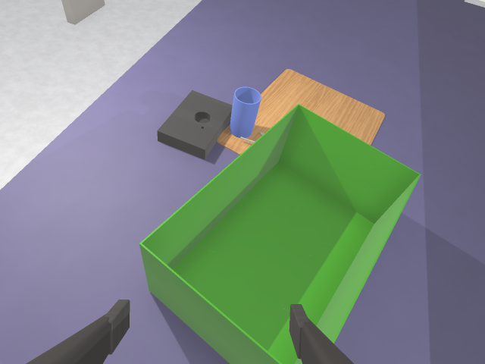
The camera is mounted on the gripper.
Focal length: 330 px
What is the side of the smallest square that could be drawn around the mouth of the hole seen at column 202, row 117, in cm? 3.5 cm
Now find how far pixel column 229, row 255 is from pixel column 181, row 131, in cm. 26.7 cm
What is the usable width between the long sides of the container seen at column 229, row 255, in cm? 21.7 cm
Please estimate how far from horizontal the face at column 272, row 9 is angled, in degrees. 0 degrees
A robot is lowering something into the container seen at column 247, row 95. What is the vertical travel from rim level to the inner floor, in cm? 8.9 cm
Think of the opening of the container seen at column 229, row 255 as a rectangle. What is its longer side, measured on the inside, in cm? 34.5 cm
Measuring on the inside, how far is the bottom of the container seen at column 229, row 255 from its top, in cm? 14.6 cm
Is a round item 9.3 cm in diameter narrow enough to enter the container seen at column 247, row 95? nope
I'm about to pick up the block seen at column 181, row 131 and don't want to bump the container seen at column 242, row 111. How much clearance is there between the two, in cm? 0.7 cm
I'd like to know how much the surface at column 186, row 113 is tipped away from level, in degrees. 0 degrees
